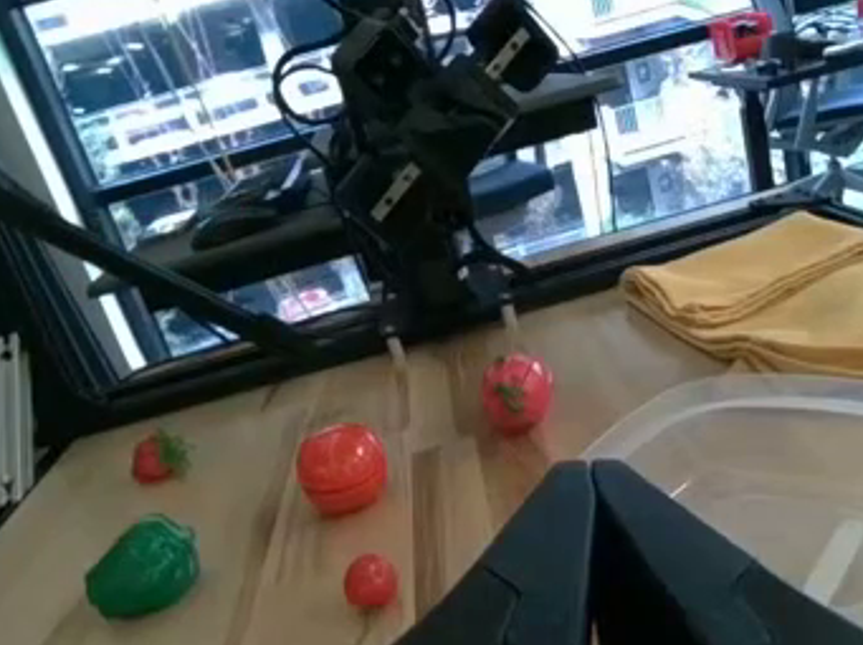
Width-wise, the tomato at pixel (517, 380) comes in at 1.8 in.
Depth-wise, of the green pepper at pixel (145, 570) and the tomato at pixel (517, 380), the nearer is the green pepper.
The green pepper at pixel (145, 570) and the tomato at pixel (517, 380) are 9.5 in apart.
